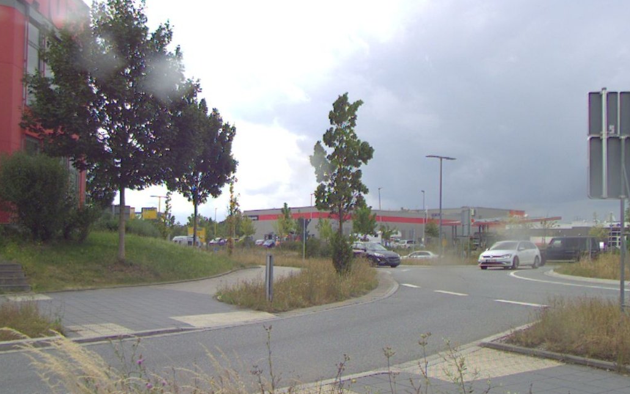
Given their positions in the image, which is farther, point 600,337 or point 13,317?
point 13,317

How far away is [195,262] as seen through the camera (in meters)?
21.4

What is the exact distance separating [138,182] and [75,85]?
11.4 ft

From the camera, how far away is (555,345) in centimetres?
770

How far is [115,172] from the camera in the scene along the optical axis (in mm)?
18829

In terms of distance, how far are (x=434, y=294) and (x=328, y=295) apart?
255 centimetres

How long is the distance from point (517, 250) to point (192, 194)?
672 inches

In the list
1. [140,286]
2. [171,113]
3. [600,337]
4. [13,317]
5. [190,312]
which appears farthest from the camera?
[171,113]

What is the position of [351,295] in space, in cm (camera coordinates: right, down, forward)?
(83, 231, 1488)

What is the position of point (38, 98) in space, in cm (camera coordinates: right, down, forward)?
(-809, -279, 1679)

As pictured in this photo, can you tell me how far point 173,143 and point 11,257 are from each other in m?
5.63

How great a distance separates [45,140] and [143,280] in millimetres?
4661

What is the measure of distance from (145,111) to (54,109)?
252 cm

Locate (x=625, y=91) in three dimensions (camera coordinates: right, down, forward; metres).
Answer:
(4.50, -1.48, 9.63)

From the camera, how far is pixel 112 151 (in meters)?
16.7

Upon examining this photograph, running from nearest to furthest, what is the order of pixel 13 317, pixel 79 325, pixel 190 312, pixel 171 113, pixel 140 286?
pixel 13 317 → pixel 79 325 → pixel 190 312 → pixel 140 286 → pixel 171 113

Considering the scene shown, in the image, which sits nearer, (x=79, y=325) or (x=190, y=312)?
(x=79, y=325)

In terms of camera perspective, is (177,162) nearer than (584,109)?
No

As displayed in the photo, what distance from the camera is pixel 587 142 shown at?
963 centimetres

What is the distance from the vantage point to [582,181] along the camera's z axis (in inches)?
375

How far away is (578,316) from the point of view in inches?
347

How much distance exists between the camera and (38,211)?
19.2 metres

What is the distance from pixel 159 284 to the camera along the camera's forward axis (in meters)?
15.4
